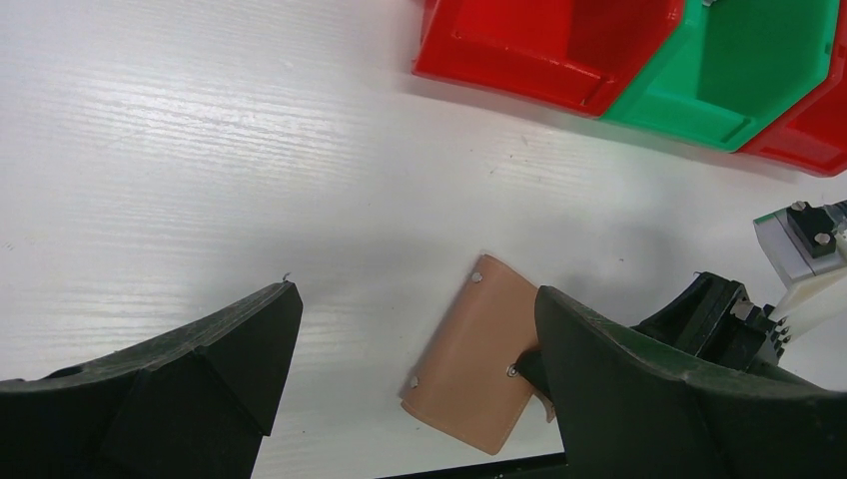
**Question:** Which half of the frame is the better place to drop a tool that must not touch the part of the red bin located at (x=583, y=32), left or right?
**Answer:** left

**Question:** If this image were split down the middle into two tiles, which tile would hold the green bin located at (x=739, y=62), right or left?
**Answer:** right

